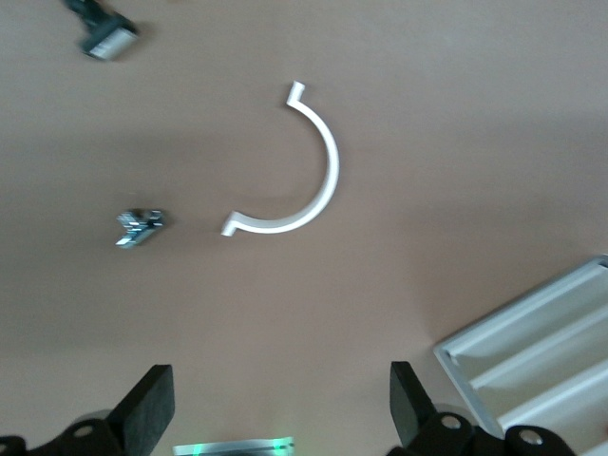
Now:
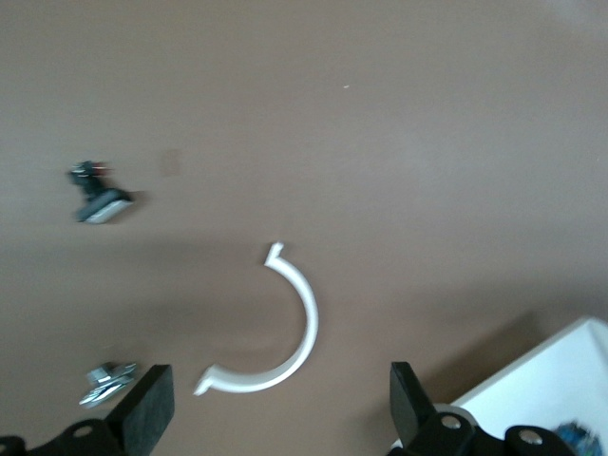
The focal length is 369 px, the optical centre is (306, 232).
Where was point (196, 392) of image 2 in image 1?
[223, 233]
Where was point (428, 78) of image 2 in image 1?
out of view
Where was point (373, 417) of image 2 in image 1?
[387, 257]
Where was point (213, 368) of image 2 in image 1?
[236, 213]
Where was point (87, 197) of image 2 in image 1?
[87, 22]
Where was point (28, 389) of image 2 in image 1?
[64, 234]
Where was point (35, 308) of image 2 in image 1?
[55, 155]
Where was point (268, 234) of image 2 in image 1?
[287, 72]
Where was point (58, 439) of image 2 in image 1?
on the gripper
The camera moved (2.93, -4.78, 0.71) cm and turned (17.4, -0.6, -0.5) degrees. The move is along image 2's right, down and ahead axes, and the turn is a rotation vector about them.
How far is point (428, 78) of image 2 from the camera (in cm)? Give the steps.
Same point in image 1: out of view, so can't triangulate
Depth ≈ 41.9 cm
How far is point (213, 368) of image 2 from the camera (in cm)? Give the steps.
Same point in image 1: (236, 213)
Lens distortion: small
Without the rotation = (236, 213) rotated by (-17.4, 0.6, 0.5) degrees = (238, 326)
Shift in y = 326 - 368 = -42 px
Pixels from centre = 326 - 232 = 94 px
Depth = (focal length · move down - pixels from centre · move ahead) / shift = (369 · (-4.78) - 94 · 0.71) / (-42) = (-1763.82 - 66.74) / (-42) = -1830.56 / (-42) = 43.6 cm
